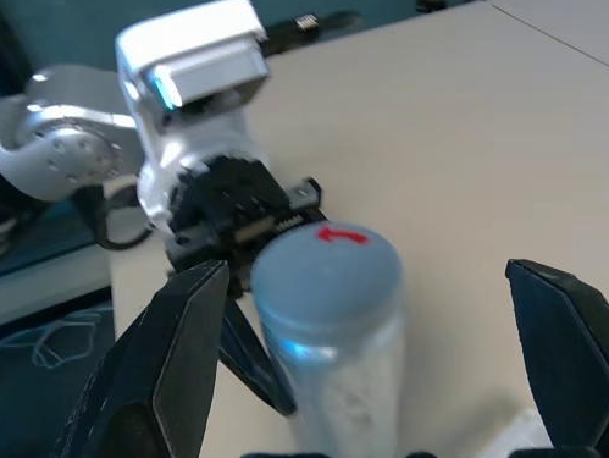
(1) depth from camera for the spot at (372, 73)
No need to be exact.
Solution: Around 705 mm.
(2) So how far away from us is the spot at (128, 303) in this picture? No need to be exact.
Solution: Around 430 mm.
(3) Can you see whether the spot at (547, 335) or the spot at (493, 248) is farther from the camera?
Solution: The spot at (493, 248).
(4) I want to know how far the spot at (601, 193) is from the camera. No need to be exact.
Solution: Around 446 mm.
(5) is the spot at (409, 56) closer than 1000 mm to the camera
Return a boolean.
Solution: True
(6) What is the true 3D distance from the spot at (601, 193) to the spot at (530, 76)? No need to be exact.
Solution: Around 255 mm.
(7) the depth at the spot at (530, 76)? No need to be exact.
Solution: Around 635 mm.
